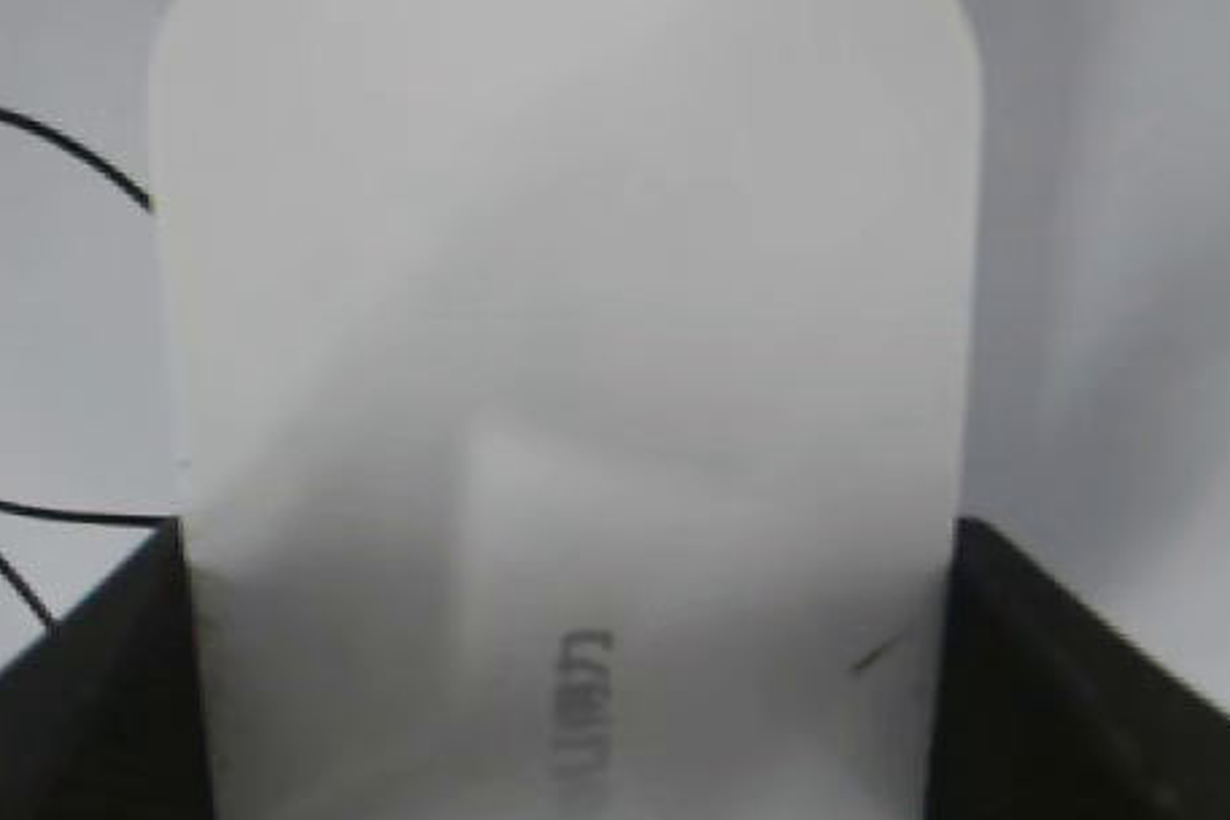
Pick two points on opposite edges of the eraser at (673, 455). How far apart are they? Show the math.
Actual size ~ 5.8 cm
Opposite edges: (184, 455), (961, 455)
Size in pixels = 961 - 184 = 777 px
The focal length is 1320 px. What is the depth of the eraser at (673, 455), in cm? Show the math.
Depth = focal length * actual size / size in pixels = 1320 * 5.8 / 777 = 9.9 cm
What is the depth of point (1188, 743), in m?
0.081
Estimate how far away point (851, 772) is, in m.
0.105
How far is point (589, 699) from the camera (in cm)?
10.2
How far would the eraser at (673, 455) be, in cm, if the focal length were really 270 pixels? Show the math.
Depth = focal length * actual size / size in pixels = 270 * 5.8 / 777 = 2.0 cm
